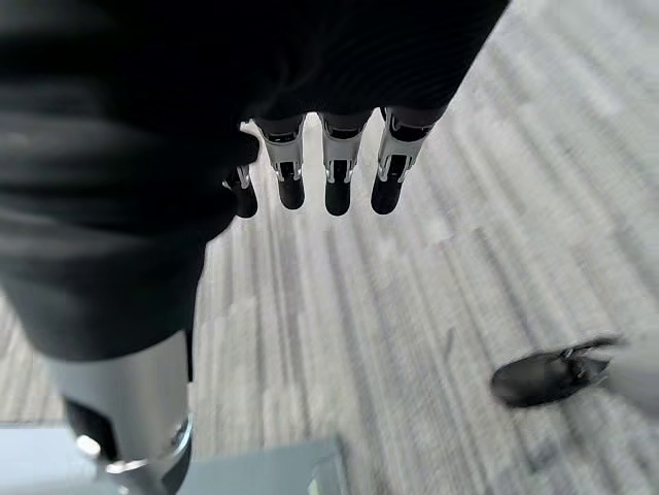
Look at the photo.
distance from camera to the spot at pixel (404,224)? No need to be exact.
66 cm.
how far the spot at pixel (478,329) from the spot at pixel (535,175)
No need to be exact.
30 cm.
the depth at the spot at pixel (535,175)? No need to be exact.
58 cm.
Determine whether the spot at pixel (478,258) is positioned at a distance of less than 94 cm from the camera. (Y/N)
Y.
closer to camera: the spot at pixel (290,312) or the spot at pixel (425,310)?
The spot at pixel (425,310).
how far between the spot at pixel (425,310) and the spot at pixel (288,133)
No need to be exact.
52 cm.
